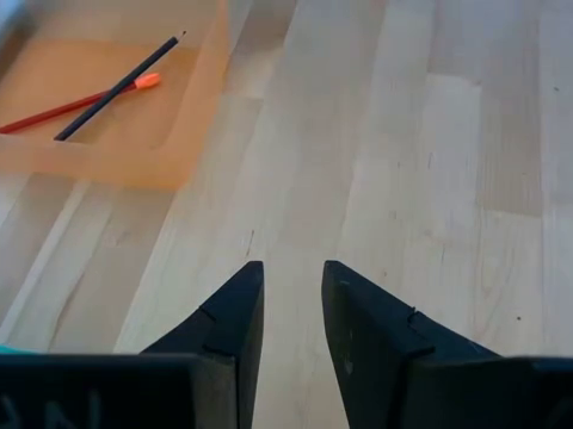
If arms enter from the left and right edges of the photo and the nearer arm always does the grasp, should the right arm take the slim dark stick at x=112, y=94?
no
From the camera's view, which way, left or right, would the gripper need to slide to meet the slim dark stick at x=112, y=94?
left
